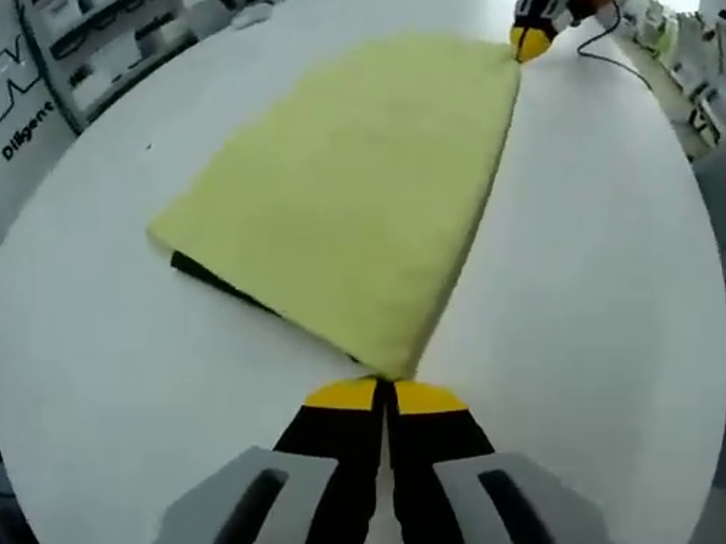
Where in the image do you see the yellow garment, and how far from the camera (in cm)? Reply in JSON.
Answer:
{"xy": [353, 193], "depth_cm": 18.0}

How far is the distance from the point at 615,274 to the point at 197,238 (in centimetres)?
26.0

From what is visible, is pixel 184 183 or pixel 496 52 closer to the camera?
pixel 184 183

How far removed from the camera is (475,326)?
0.134m

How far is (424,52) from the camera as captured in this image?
282 mm

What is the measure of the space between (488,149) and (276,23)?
0.715 meters

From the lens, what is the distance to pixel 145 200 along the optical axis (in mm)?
234

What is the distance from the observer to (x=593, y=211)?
152 mm

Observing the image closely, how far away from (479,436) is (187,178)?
0.280 metres

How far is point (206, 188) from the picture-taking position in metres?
0.212

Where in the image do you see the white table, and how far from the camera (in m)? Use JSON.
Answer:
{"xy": [606, 301], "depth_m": 0.124}

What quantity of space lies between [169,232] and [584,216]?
11.23 inches

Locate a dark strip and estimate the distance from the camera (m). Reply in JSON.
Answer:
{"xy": [223, 284], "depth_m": 0.164}

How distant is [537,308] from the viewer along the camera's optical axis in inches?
5.19

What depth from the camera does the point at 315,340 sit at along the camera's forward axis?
0.143 metres

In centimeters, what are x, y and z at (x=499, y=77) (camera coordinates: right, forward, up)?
(13.6, 24.0, 19.3)

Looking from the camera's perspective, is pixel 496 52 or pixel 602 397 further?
pixel 496 52

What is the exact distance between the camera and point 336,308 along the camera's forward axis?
14.1cm

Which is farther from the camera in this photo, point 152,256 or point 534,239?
point 152,256

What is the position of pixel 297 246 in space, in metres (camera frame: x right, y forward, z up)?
(-0.036, 0.165, 0.013)
